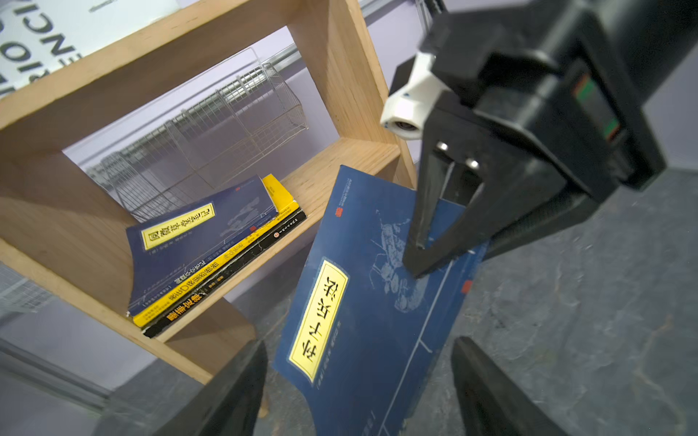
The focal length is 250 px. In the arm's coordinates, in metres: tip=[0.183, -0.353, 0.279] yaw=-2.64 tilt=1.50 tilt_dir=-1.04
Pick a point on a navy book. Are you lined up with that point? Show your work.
Navy book: pixel (369, 321)
Going straight down, the gripper lands at: (405, 432)
Offset right in the picture ≈ -0.008 m
Offset up in the picture ≈ 0.049 m
Picture right, in the arm's axes = (cos(yaw), sin(yaw)) = (cos(-2.64), sin(-2.64)) = (-0.877, -0.481)
Picture up, in the arm's axes = (-sin(yaw), cos(yaw)) = (0.481, -0.877)
Move = offset right * picture right + offset up * picture up = -0.008 * (-0.877, -0.481) + 0.049 * (0.481, -0.877) = (0.031, -0.039) m
Target = tip + move = (0.183, -0.353) + (0.031, -0.039) = (0.214, -0.392) m
Distance to move = sqrt(0.031^2 + (-0.039)^2) = 0.050 m
Lined up (within 0.02 m)? 0.050 >= 0.02, so no
